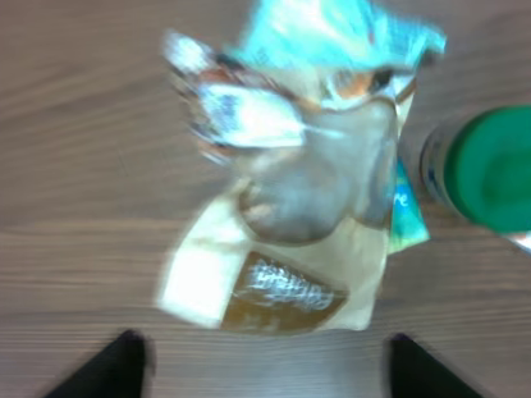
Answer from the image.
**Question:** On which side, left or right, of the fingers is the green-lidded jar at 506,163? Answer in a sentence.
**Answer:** The side of the gripper that the green-lidded jar at 506,163 is on is the right.

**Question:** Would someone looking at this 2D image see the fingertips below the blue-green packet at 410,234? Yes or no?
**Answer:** Yes.

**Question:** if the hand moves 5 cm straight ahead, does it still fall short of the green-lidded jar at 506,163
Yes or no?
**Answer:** yes

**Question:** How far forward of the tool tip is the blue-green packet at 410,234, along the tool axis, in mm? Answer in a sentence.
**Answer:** The fingertips would come level with the blue-green packet at 410,234 after a forward move of 155 mm.

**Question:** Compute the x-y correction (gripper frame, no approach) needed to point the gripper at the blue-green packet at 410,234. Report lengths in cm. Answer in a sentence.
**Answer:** The in-plane displacement from the gripper axis to the blue-green packet at 410,234 amounts to 8.2 cm right and 5.6 cm down.

